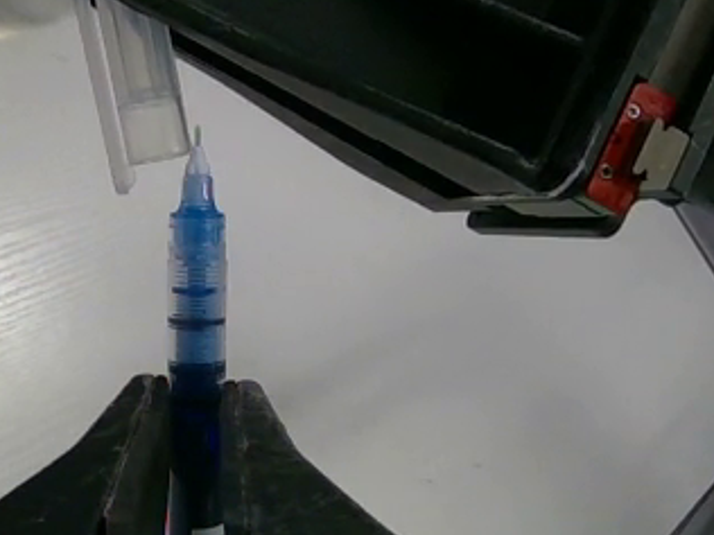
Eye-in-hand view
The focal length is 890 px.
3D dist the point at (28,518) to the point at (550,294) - 0.48 m.
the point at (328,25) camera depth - 0.14 m.
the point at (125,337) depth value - 0.34 m.
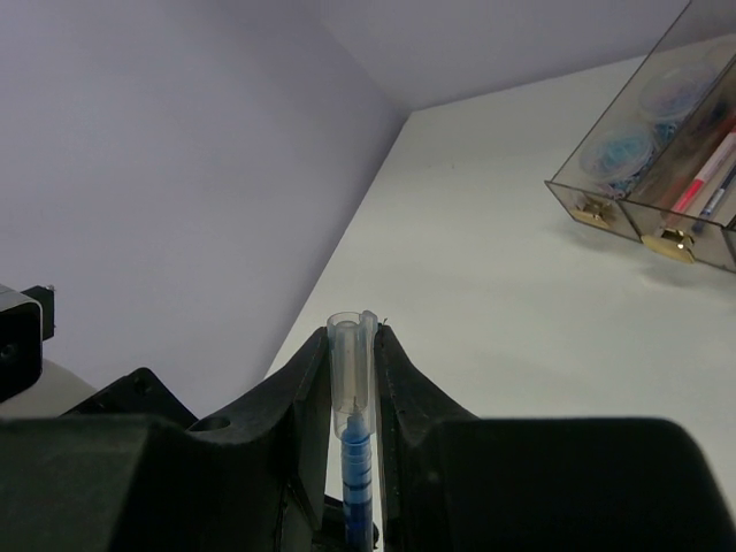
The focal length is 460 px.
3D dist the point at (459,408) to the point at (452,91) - 0.74 m.
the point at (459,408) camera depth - 0.08 m.
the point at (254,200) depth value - 0.70 m.
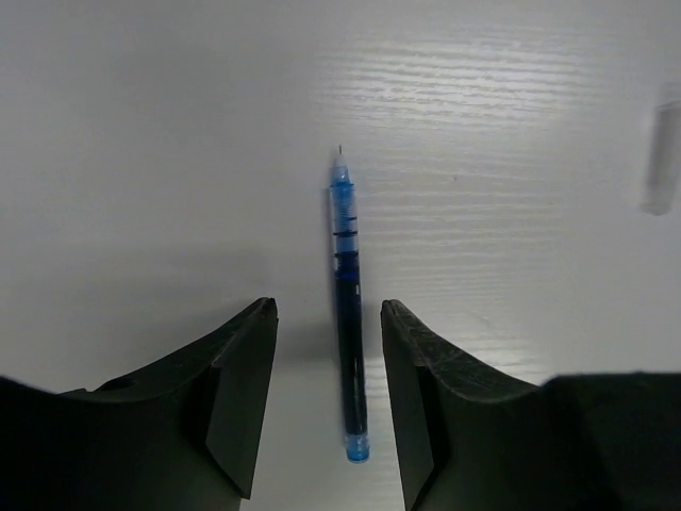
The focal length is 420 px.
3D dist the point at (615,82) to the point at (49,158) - 0.21 m.
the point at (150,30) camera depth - 0.14 m.
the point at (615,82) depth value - 0.16 m.
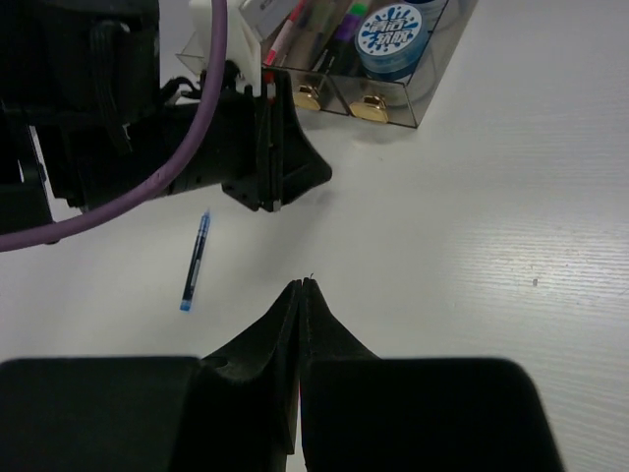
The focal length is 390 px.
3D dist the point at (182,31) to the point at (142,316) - 0.46 m.
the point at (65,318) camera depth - 0.50 m.
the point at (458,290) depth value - 0.32 m.
